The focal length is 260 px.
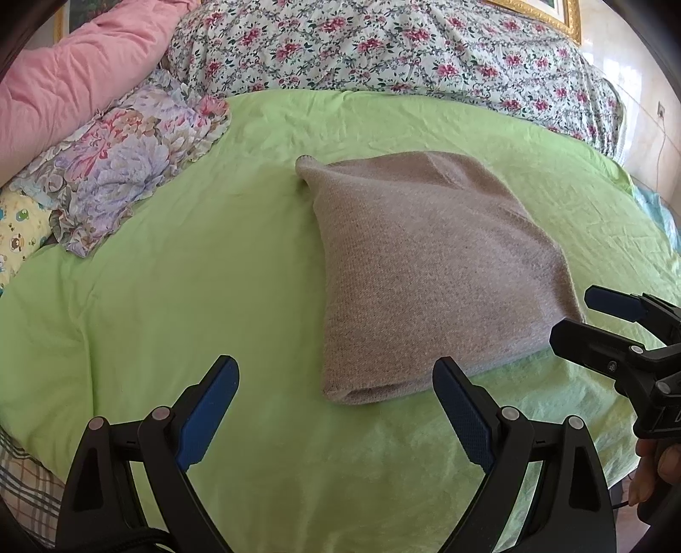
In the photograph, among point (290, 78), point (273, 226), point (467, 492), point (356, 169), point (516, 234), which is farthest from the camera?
point (290, 78)

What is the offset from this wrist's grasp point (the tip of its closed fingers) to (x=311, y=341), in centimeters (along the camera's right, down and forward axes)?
(-1.7, 0.7, 5.9)

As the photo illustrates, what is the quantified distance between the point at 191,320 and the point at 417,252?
189mm

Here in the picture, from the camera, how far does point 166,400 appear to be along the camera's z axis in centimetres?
15.5

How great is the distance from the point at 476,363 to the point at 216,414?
0.145 m

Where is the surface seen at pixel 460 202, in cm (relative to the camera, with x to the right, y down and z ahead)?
(11.7, -7.7, 21.5)

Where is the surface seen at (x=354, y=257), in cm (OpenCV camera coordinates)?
(1.2, -1.7, 15.9)

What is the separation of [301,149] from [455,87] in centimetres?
37.3

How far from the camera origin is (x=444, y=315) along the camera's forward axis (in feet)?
0.472

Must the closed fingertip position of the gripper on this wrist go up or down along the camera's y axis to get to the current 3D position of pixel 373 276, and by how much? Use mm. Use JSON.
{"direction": "up", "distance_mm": 40}

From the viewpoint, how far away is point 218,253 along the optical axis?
0.257 m

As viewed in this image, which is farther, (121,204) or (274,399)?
(121,204)

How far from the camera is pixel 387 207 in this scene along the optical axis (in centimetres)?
18.2

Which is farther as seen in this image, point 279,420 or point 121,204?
point 121,204

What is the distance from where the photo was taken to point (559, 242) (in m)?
0.259

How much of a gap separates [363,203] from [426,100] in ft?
1.530

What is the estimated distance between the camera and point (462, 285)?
0.153m

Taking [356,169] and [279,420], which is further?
[356,169]

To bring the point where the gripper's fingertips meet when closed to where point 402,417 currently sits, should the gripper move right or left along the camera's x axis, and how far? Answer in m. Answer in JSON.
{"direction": "right", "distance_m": 0.043}

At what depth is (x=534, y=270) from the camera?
0.175 m

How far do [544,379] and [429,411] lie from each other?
0.108 m

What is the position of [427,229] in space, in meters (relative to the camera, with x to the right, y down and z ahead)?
(0.064, -0.039, 0.171)

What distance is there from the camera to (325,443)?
14.2 cm

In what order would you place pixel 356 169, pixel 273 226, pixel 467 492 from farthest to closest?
pixel 356 169, pixel 273 226, pixel 467 492

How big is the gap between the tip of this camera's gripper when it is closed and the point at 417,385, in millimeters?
59

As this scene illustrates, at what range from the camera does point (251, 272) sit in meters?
0.238

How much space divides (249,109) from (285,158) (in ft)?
0.656
